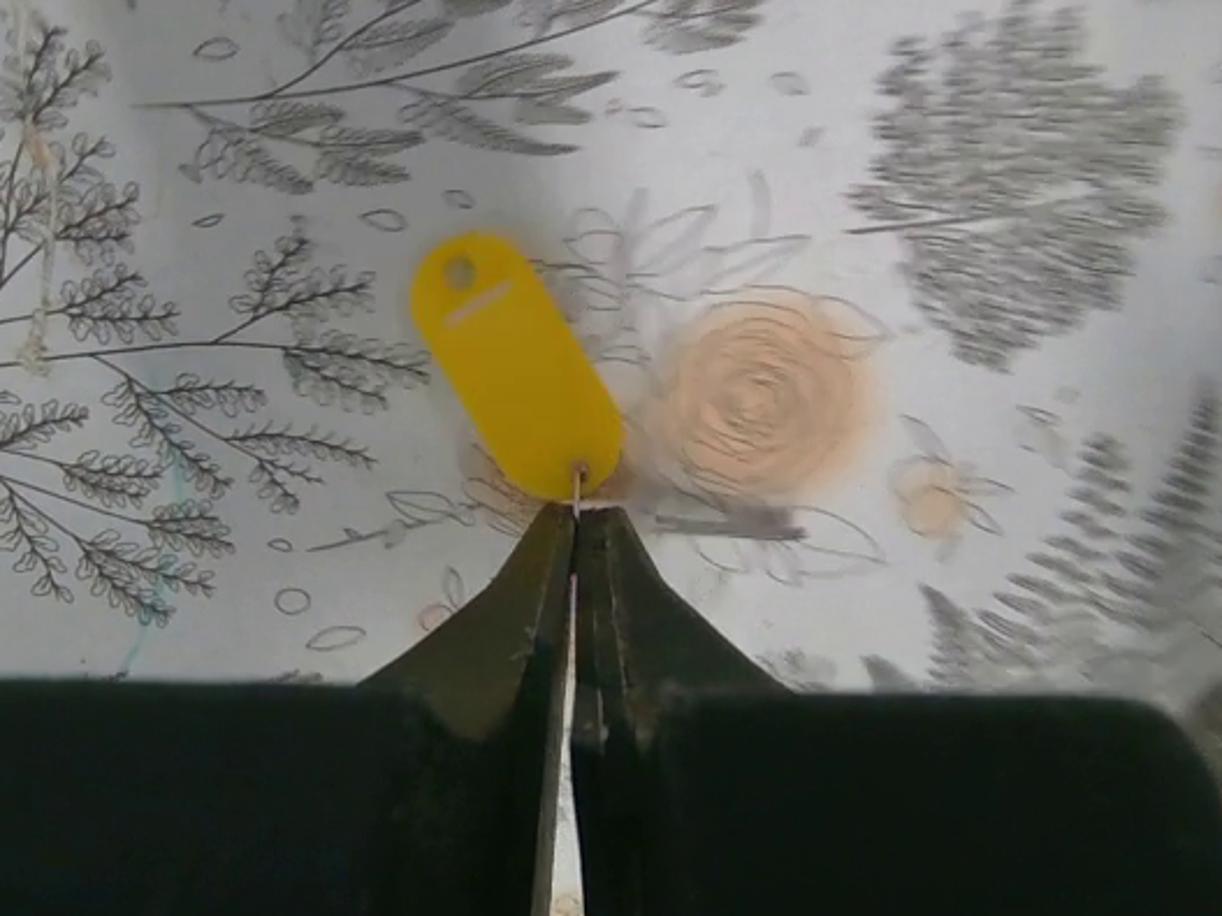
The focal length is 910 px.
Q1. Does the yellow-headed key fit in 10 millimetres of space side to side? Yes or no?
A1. no

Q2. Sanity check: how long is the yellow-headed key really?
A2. about 52 millimetres

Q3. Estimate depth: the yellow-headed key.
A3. about 157 millimetres

